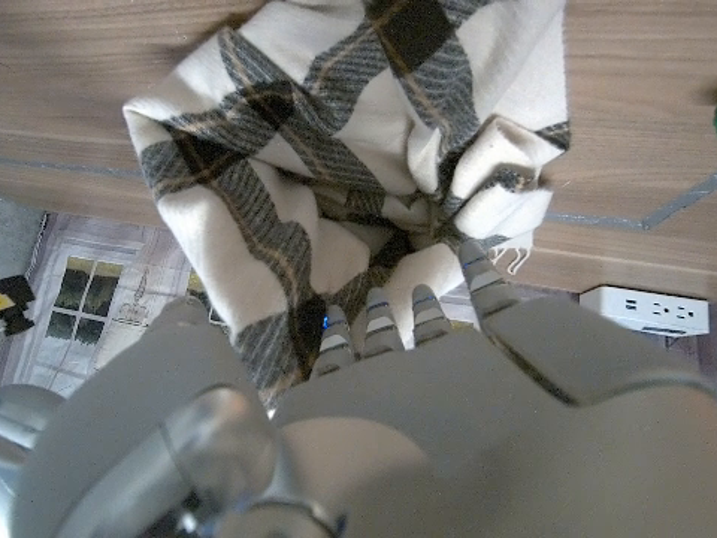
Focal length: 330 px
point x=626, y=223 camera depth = 37 centimeters
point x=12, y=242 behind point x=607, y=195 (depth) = 47 centimeters
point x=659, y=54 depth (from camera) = 20 centimeters
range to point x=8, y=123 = 42 centimeters
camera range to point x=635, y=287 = 53 centimeters
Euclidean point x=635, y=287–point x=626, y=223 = 22 centimeters
